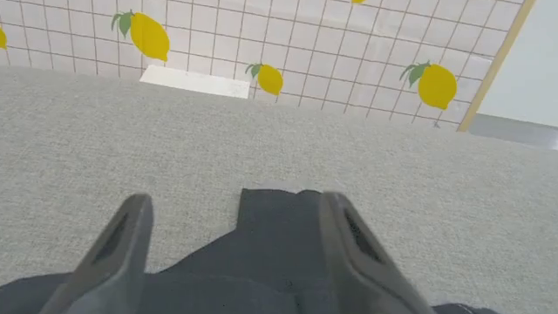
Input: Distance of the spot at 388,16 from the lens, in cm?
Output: 83.3 centimeters, roughly.
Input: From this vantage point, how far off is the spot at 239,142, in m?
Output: 0.319 meters or so.
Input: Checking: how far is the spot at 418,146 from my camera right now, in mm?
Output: I'd estimate 369 millimeters.
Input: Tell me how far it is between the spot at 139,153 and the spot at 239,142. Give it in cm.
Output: I'd say 7.5 centimeters.
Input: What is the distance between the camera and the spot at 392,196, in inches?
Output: Its depth is about 11.7 inches.
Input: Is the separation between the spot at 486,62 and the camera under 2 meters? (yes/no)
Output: Yes.
